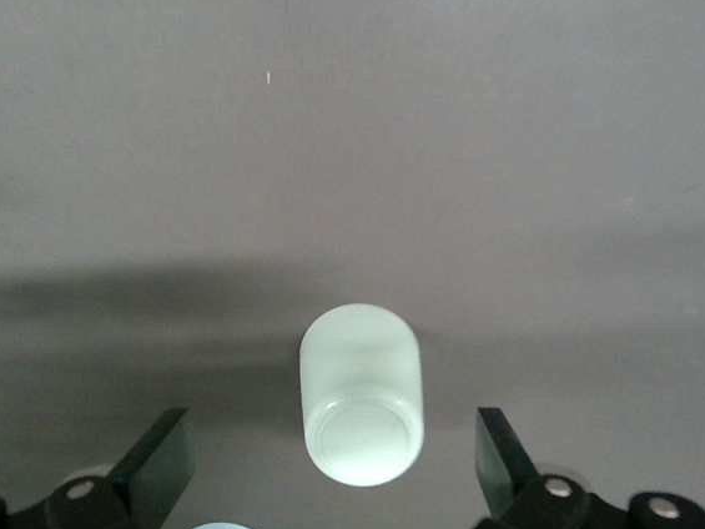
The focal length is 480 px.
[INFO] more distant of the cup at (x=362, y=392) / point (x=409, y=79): point (x=409, y=79)
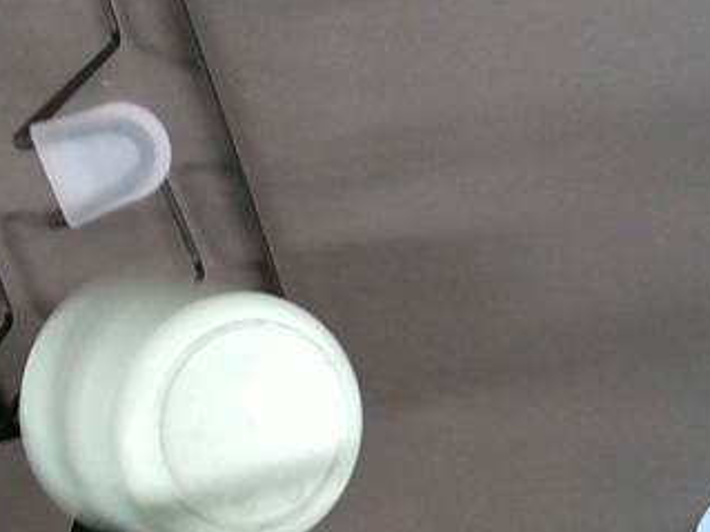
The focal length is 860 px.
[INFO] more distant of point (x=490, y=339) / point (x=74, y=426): point (x=490, y=339)
